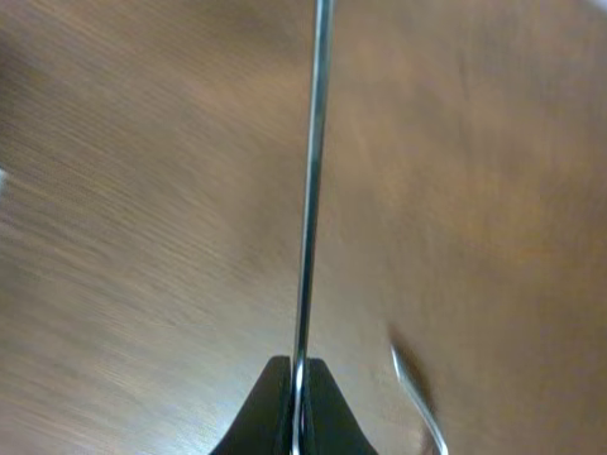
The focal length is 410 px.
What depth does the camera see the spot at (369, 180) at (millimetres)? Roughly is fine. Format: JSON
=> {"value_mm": 194}
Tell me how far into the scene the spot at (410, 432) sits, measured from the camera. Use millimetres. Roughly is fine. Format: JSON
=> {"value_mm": 212}
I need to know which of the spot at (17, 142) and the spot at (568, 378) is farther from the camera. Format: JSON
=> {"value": "spot at (568, 378)"}
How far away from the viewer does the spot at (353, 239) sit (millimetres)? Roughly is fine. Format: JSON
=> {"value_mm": 196}
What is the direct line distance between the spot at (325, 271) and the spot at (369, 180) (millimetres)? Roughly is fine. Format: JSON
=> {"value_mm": 48}
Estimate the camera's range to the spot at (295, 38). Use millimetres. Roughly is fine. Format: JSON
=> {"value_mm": 182}
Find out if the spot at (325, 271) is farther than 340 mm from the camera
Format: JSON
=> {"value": false}
